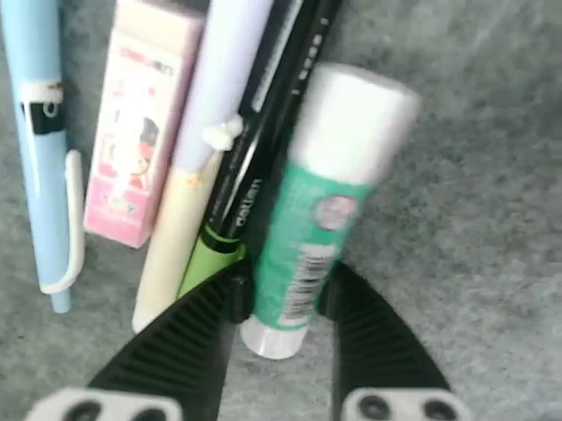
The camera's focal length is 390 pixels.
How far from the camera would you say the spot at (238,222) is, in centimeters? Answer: 10.7 centimeters
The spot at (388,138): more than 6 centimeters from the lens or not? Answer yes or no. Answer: yes
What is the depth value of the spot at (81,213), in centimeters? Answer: 11.6 centimeters
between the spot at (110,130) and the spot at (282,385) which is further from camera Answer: the spot at (282,385)
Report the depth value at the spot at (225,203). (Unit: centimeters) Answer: 10.3 centimeters
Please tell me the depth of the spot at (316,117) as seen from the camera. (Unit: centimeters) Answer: 8.5 centimeters
